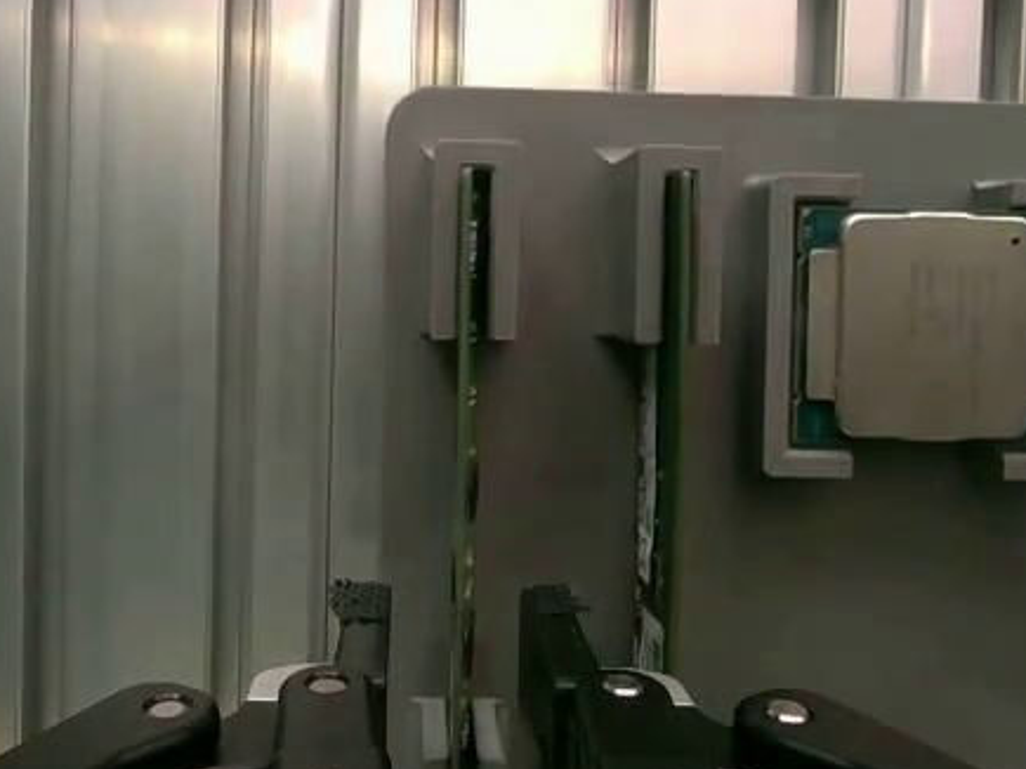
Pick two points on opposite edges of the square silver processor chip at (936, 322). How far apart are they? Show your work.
Real size: about 4.3 cm
Opposite edges: (934, 440), (939, 214)
Apparent size = sqrt((939 - 934)^2 + (440 - 214)^2) = 226 px
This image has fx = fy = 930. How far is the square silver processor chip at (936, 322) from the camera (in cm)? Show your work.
Depth = focal length * real size / apparent size = 930 * 4.3 / 226 = 17.7 cm
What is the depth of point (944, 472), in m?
0.189
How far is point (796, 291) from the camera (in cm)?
17.8
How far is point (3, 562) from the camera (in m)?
0.192
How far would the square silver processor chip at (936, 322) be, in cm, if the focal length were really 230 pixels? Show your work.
Depth = focal length * real size / apparent size = 230 * 4.3 / 226 = 4.4 cm
